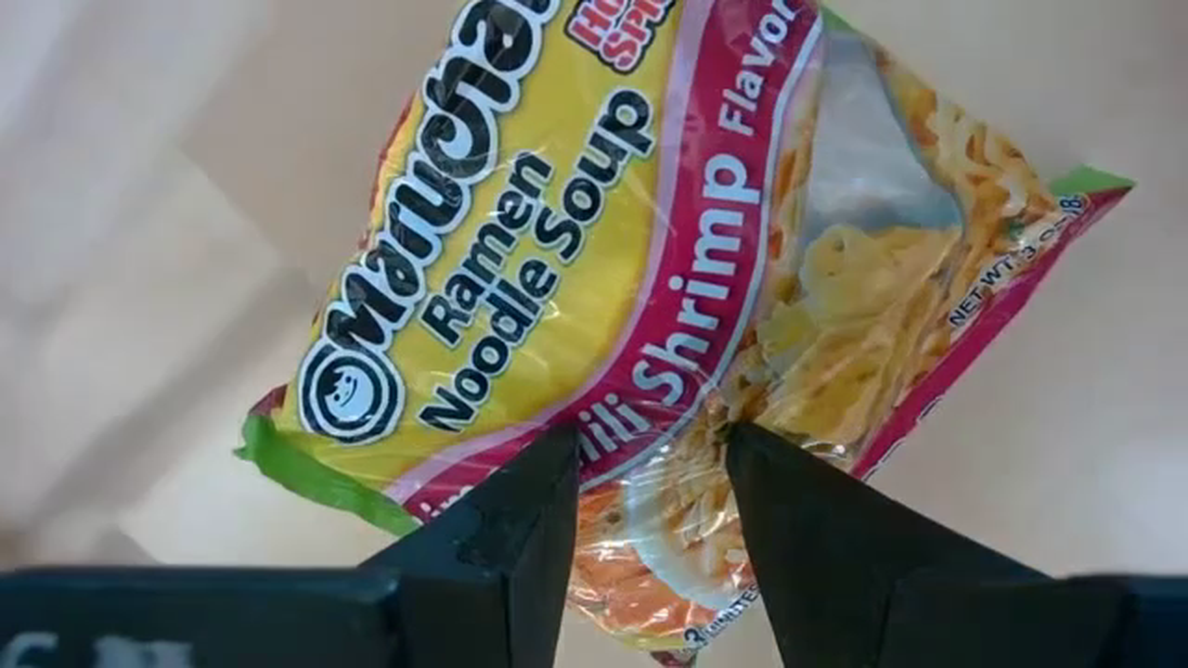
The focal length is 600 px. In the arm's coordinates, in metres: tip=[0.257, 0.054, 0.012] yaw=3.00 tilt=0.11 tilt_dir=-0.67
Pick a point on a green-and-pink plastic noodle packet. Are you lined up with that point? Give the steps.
Green-and-pink plastic noodle packet: at (687, 316)
Going straight down, the gripper lands at: (654, 444)
Offset right in the picture ≈ 0.005 m
Offset up in the picture ≈ 0.024 m
Picture right, in the arm's axes = (cos(yaw), sin(yaw)) = (cos(3.00), sin(3.00)) = (-0.990, 0.141)
Picture up, in the arm's axes = (-sin(yaw), cos(yaw)) = (-0.141, -0.990)
Move = offset right * picture right + offset up * picture up = 0.005 * (-0.990, 0.141) + 0.024 * (-0.141, -0.990) = (-0.008, -0.023) m
New position = tip + move = (0.257, 0.054) + (-0.008, -0.023) = (0.249, 0.031) m
Length of the move = sqrt((-0.008)^2 + (-0.023)^2) = 0.024 m
Lined up (within 0.02 m)? 0.024 >= 0.02, so no
